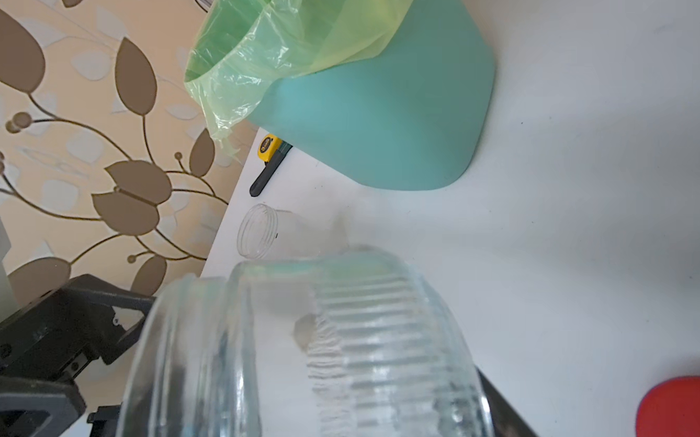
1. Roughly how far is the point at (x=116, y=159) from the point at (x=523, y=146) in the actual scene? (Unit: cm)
The distance from the point at (x=116, y=159) to the point at (x=523, y=146) is 75.0 cm.
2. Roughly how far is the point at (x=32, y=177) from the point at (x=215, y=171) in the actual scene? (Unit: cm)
The distance from the point at (x=32, y=177) to the point at (x=215, y=171) is 35.7 cm.
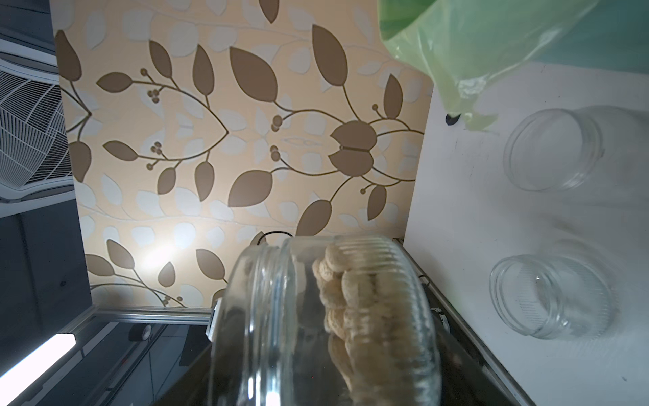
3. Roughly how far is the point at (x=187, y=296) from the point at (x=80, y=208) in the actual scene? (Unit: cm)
The distance from the point at (x=187, y=296) to the point at (x=80, y=208) is 39.9 cm.
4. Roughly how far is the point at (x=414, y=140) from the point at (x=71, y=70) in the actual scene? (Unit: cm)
The distance from the point at (x=414, y=140) to the point at (x=71, y=70) is 94.0 cm.
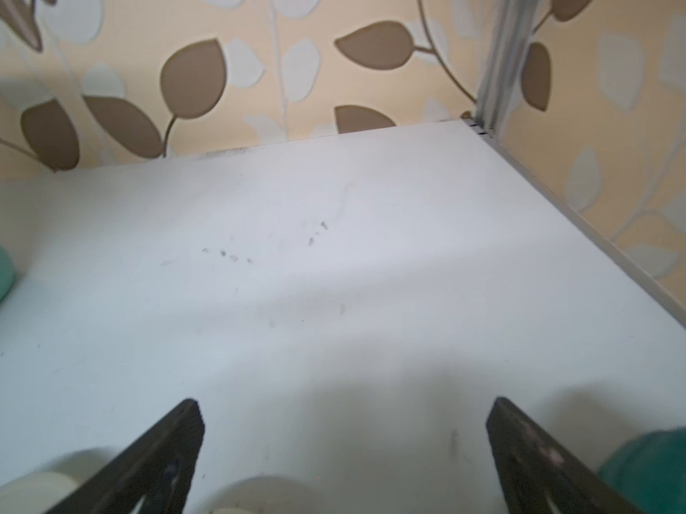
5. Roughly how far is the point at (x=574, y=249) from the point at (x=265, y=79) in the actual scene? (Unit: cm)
The distance from the point at (x=574, y=249) to the point at (x=265, y=79) is 42.0 cm.
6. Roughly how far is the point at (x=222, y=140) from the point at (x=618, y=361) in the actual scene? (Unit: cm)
The distance from the point at (x=222, y=140) to the point at (x=618, y=361) is 50.2 cm.
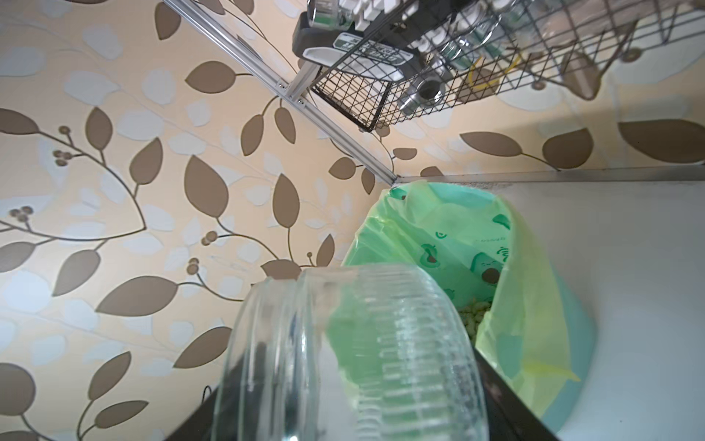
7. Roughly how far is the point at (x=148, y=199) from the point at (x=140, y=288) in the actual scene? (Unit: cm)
The distance from the point at (x=148, y=199) to the point at (x=140, y=288) is 20.9 cm.
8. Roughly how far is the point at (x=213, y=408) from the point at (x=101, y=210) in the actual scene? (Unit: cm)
The distance from the point at (x=213, y=408) to the point at (x=101, y=210) is 75.9 cm.
